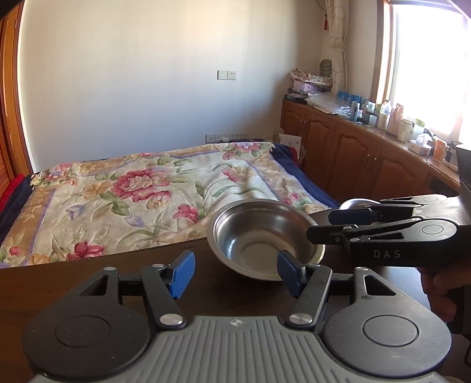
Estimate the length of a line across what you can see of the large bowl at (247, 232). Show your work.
Real size ≈ 12.4 cm
Edges: (211, 219), (319, 260)
Apparent size = √((319 - 211)² + (260 - 219)²) = 116 px
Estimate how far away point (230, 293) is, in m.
0.22
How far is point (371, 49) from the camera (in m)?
1.19
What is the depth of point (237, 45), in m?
1.53
